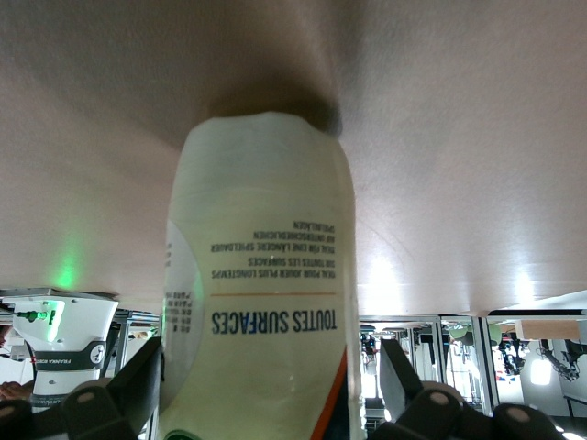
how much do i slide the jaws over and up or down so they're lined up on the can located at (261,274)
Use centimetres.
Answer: Left by 0.0 centimeters / up by 5.1 centimeters.
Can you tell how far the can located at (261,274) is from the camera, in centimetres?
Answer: Approx. 11.0 centimeters.
